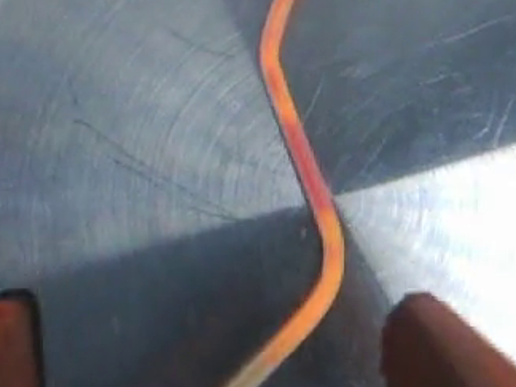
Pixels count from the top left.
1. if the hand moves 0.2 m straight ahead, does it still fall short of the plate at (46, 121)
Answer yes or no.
no
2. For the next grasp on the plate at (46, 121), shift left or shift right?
Confirmed: left.
